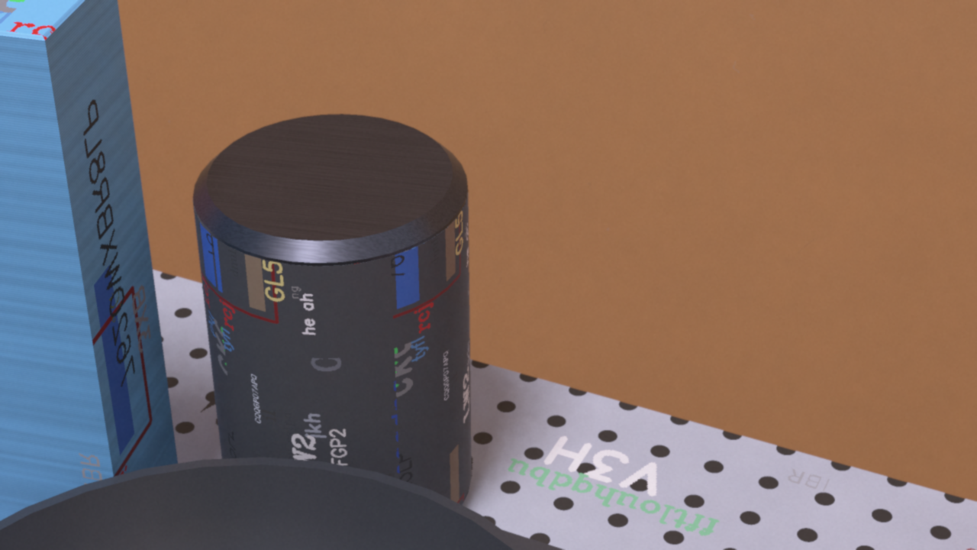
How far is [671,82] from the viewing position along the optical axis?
75.9 centimetres

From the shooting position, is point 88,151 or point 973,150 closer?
point 88,151

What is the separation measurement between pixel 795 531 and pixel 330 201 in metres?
0.171

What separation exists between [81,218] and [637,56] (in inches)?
14.71

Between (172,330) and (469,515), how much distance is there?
0.633 feet

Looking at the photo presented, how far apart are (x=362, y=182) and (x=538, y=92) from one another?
1.051 ft

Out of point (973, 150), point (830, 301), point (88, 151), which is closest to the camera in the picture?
point (88, 151)

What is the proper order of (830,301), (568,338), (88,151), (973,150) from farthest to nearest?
1. (568,338)
2. (830,301)
3. (973,150)
4. (88,151)

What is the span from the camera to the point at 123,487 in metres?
0.467

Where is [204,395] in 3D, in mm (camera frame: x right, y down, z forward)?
(-92, 39, 584)

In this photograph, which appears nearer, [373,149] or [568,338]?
[373,149]

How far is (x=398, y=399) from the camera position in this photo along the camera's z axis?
487 millimetres

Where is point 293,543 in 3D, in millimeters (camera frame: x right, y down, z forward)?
(-51, 71, 475)

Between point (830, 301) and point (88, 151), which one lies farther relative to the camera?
point (830, 301)

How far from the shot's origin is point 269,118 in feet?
2.846

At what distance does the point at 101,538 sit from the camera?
1.534 ft

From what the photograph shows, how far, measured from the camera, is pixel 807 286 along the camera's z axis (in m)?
0.783

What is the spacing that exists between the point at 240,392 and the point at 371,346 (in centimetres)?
4.3

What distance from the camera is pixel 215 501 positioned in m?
0.474

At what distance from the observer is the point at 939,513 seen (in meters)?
0.535

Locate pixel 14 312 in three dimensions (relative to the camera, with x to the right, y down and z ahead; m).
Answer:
(-0.118, 0.009, 0.448)

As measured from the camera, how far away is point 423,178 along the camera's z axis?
1.584 feet

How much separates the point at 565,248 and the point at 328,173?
354 mm
